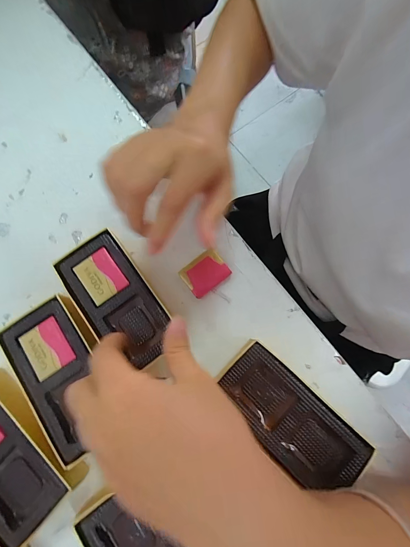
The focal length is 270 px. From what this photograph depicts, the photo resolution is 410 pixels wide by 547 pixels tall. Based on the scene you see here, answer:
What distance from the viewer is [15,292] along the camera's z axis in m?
0.249

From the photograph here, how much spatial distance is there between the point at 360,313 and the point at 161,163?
0.788ft

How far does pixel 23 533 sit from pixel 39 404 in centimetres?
8.1

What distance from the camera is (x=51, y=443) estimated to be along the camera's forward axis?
19.6 cm

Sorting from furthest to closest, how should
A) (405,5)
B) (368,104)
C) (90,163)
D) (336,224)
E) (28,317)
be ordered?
(90,163)
(336,224)
(28,317)
(368,104)
(405,5)

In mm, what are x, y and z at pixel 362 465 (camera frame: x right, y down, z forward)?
(111, 135, 191)

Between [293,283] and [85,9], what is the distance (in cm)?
56.6

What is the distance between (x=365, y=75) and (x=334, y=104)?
0.125 feet

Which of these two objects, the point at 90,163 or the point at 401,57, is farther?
the point at 90,163

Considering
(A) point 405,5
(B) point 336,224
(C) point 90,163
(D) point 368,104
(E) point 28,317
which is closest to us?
(A) point 405,5

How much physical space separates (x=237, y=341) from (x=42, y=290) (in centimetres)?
18.3

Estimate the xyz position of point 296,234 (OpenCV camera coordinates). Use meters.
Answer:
(0.110, -0.047, 0.328)

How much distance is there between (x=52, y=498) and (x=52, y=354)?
9.9 cm

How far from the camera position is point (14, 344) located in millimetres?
211

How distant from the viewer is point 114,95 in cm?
29.5

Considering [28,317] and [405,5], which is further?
[28,317]

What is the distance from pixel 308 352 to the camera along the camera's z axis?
0.241 metres

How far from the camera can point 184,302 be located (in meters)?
0.250

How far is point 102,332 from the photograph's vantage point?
8.37 inches

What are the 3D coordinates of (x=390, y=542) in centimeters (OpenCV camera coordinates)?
(8.9, 13.0, 13.1)

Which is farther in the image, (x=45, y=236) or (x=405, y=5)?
(x=45, y=236)

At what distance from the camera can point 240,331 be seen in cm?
24.3

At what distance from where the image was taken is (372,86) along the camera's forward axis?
7.26 inches
